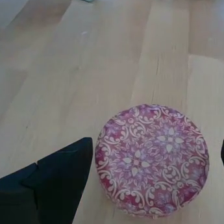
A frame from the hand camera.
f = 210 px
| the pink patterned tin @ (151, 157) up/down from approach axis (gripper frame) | down by 6 mm |
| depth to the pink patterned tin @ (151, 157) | 111 mm |
